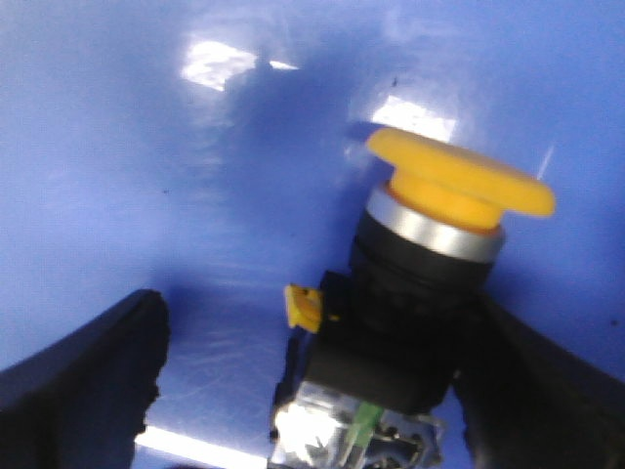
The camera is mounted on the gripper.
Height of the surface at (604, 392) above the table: 58 millimetres
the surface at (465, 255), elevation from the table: 33 millimetres
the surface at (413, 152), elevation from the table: 33 millimetres
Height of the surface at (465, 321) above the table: 24 millimetres
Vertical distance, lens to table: 122 millimetres
